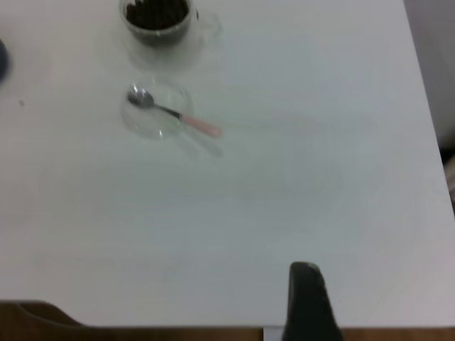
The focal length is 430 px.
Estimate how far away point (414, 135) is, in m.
0.526
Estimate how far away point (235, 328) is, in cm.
44.0
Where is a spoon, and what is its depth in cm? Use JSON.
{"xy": [139, 97], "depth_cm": 53.7}
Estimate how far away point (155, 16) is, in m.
0.510
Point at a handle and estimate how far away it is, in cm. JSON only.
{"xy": [204, 127], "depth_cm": 52.5}
